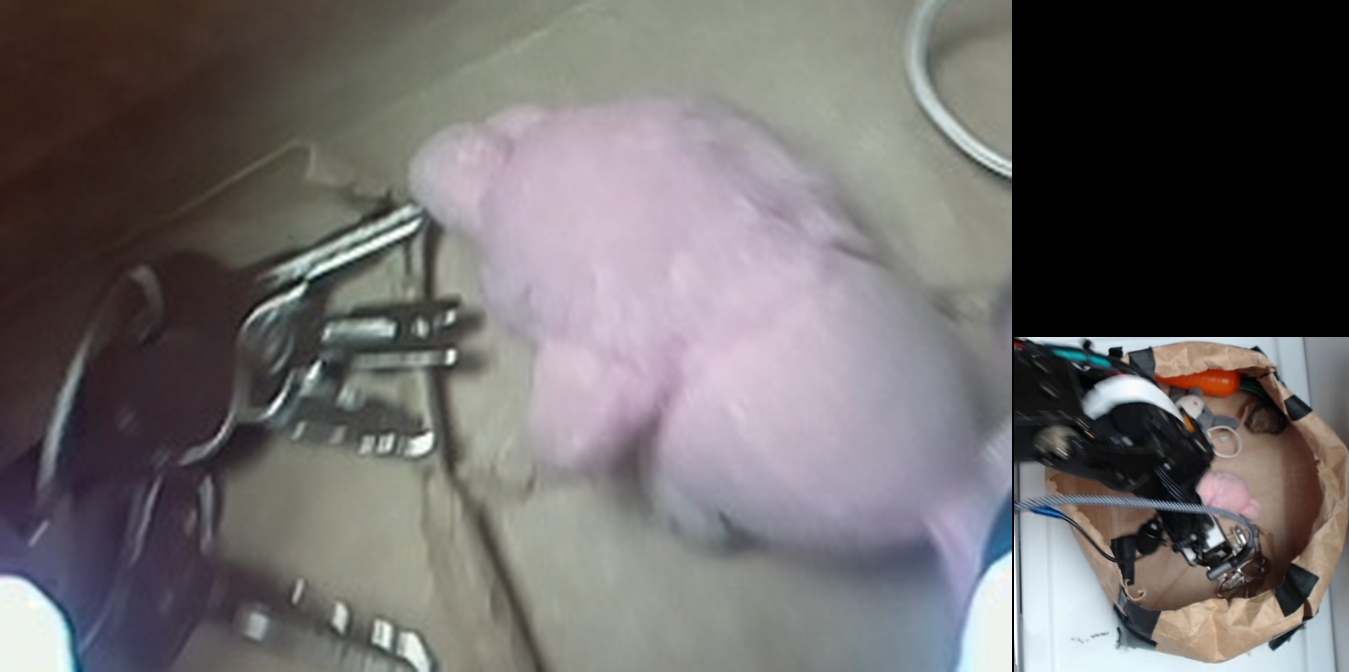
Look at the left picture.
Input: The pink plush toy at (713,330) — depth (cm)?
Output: 13.0
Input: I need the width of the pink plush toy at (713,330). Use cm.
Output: 4.5
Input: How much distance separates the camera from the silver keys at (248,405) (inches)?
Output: 6.7
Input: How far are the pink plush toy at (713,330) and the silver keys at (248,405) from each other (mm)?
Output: 73
